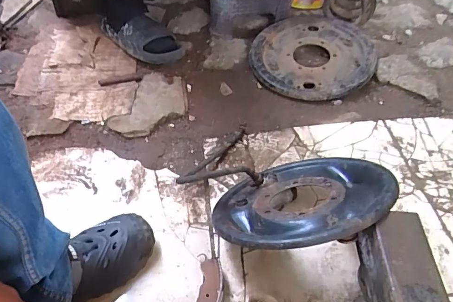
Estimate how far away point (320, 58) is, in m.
0.92
